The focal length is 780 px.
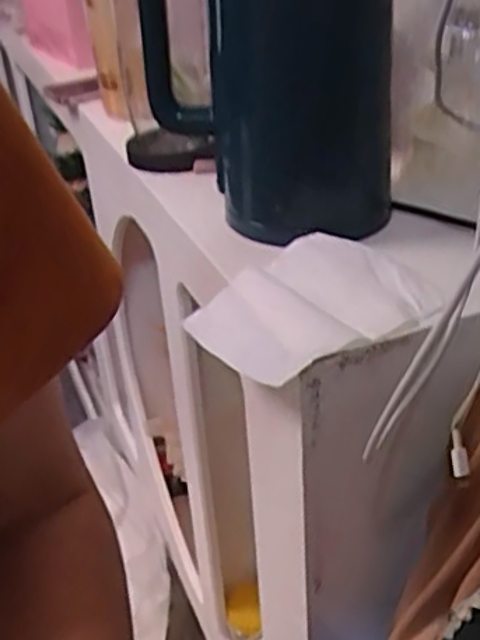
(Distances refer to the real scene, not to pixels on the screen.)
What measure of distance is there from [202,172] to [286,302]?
0.194 metres

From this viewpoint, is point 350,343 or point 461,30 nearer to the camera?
point 350,343

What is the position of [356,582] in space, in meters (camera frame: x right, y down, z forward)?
(0.096, 0.216, 0.633)

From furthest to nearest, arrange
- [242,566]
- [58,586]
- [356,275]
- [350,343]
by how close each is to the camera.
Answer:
[242,566], [356,275], [350,343], [58,586]

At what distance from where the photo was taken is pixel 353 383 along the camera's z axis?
0.521 m

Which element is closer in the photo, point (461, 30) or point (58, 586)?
point (58, 586)

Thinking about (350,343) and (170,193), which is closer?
(350,343)

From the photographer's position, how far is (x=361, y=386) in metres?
0.526

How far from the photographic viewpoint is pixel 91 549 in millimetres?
359

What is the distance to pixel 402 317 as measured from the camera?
50.6cm

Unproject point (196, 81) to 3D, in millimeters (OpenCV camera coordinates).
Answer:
(-46, -255, 846)

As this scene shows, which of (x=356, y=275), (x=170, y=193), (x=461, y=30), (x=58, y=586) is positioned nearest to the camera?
(x=58, y=586)

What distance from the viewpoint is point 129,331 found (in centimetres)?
126.3

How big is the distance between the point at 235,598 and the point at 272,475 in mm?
289

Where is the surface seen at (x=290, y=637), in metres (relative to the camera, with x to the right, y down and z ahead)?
(0.057, 0.358, 0.866)

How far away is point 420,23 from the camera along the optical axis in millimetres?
709

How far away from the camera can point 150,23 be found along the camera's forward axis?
607mm

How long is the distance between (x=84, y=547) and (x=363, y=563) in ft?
1.089

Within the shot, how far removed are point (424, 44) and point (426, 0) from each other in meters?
0.047

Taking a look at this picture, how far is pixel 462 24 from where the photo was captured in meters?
0.633

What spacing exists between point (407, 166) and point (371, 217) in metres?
0.104

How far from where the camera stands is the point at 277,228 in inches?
24.91

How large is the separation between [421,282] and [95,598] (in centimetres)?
31.6
